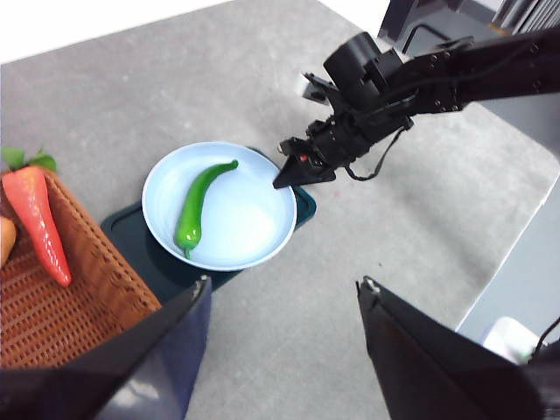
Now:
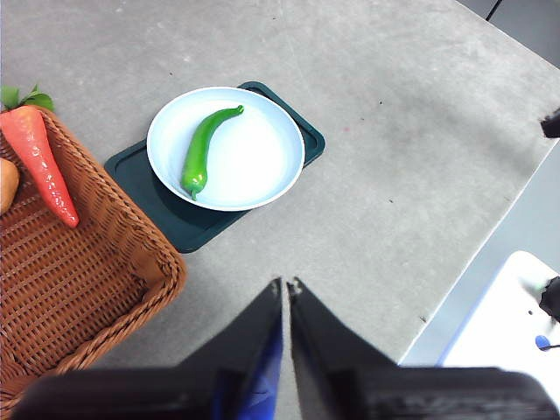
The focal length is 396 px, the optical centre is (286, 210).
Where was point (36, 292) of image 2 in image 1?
[22, 353]
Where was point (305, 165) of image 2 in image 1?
[297, 227]
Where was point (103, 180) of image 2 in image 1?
[99, 240]
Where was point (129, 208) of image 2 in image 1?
[123, 269]
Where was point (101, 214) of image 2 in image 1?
[93, 274]
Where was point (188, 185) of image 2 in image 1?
[182, 243]
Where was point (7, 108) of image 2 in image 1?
[11, 169]
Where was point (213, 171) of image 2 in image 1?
[208, 227]
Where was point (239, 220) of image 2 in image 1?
[230, 281]
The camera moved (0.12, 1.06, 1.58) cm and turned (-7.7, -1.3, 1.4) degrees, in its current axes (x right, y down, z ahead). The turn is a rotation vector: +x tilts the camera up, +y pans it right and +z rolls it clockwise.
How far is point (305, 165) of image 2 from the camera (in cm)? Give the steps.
In image 1: (297, 227)
Lens distortion: small
Corrected for the turn = (297, 227) rotated by (7.7, 1.3, -1.4) degrees = (306, 173)
Disparity in y = 173 - 165 = 8 px, too small to triangulate
Estimated depth ≈ 55.7 cm
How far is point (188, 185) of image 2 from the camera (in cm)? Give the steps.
In image 1: (182, 243)
Lens distortion: small
Corrected for the turn = (182, 243) rotated by (7.7, 1.3, -1.4) degrees = (192, 192)
Disparity in y = 192 - 185 = 7 px, too small to triangulate
Estimated depth ≈ 48.5 cm
